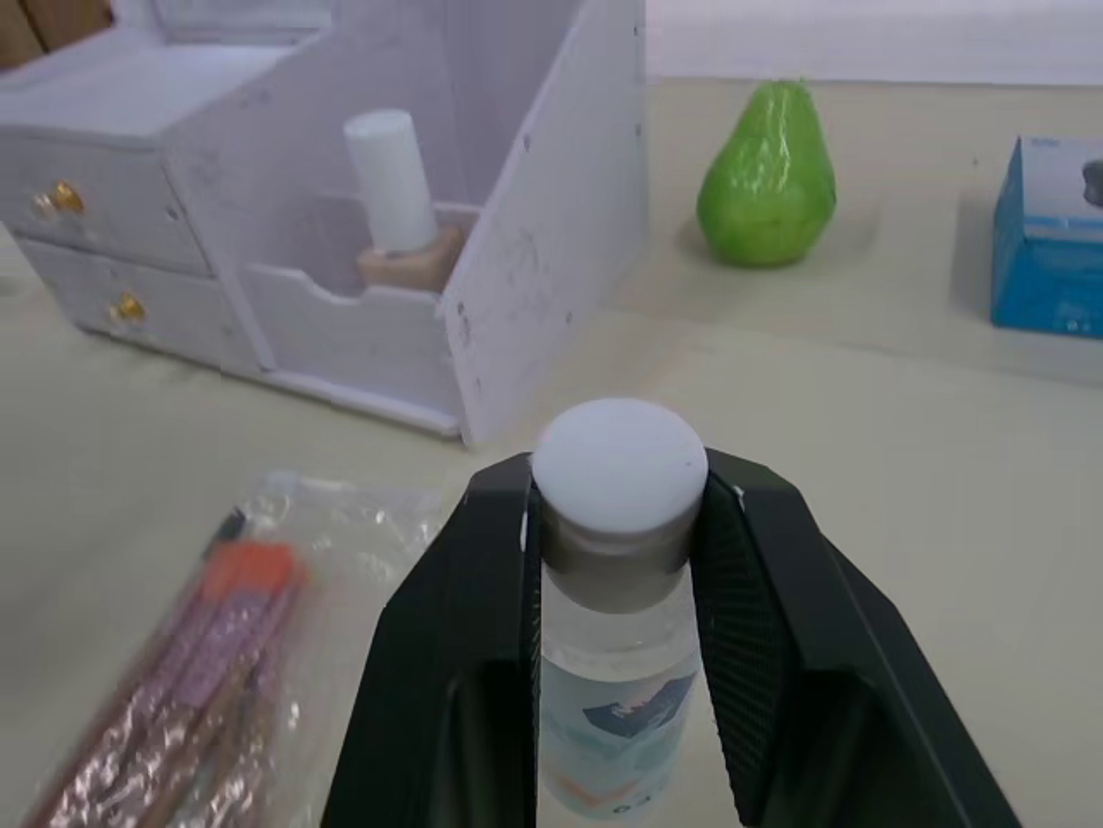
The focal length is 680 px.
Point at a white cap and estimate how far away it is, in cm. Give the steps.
Pixel: (381, 137)
Endpoints: (375, 112), (410, 251)
Apparent size = sqrt((410 - 375)**2 + (251 - 112)**2) = 143 px
Actual size ~ 4.8 cm
Distance from the camera = focal length * actual size / apparent size = 680 * 4.8 / 143 = 22.8 cm
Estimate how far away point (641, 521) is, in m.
0.080
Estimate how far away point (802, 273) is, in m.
0.346
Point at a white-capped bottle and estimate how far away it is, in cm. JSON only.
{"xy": [617, 466], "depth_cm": 8.6}
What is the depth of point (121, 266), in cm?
31.1
